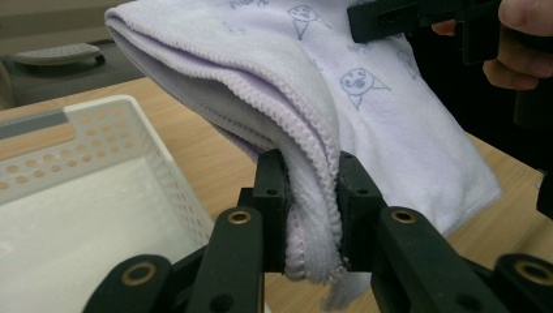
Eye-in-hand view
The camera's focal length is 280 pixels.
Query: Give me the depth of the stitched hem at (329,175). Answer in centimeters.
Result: Around 8.9cm.
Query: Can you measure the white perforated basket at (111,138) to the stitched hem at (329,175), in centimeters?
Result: Looks like 31.1cm.
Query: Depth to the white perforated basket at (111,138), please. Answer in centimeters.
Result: 32.1cm.
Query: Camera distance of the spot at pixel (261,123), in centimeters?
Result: 9.7cm, roughly.
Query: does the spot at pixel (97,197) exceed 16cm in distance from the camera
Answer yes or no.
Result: Yes.
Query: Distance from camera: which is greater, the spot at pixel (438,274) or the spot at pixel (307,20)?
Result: Looks like the spot at pixel (307,20).
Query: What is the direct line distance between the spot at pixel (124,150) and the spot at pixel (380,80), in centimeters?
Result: 29.9cm or so.
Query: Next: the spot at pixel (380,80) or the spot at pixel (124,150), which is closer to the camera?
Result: The closer one is the spot at pixel (380,80).
